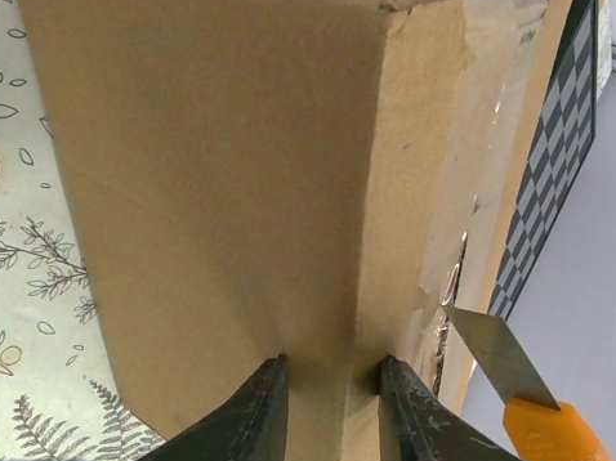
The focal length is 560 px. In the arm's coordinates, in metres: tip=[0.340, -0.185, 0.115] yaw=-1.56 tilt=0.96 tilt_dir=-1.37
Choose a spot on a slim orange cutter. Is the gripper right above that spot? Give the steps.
Slim orange cutter: pixel (554, 439)
Going straight down, the gripper lands at: (338, 370)
Offset right in the picture ≈ 0.024 m
Offset up in the picture ≈ -0.014 m
Picture right, in the arm's axes = (cos(yaw), sin(yaw)) = (cos(-1.56), sin(-1.56)) = (0.011, -1.000)
Picture up, in the arm's axes = (-sin(yaw), cos(yaw)) = (1.000, 0.011)
Move = offset right · picture right + offset up · picture up = 0.024 · (0.011, -1.000) + (-0.014) · (1.000, 0.011) = (-0.014, -0.024) m
Target = tip + move = (0.340, -0.185) + (-0.014, -0.024) = (0.326, -0.209) m
Distance to move = √((-0.014)² + (-0.024)²) = 0.028 m
Lined up (within 0.02 m)? 0.028 ≥ 0.02, so no
